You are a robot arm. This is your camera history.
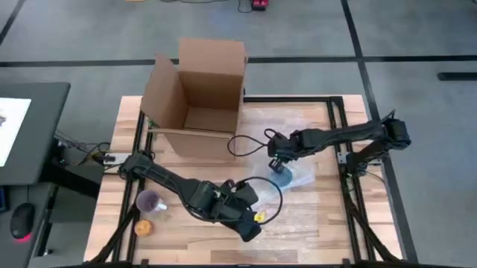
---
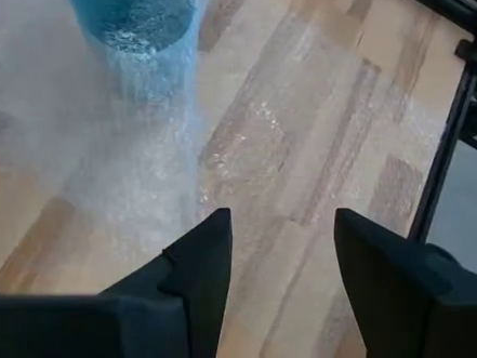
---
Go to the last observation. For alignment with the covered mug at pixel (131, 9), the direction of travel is left.
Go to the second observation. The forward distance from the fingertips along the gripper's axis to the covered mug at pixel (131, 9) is 6.3 inches.
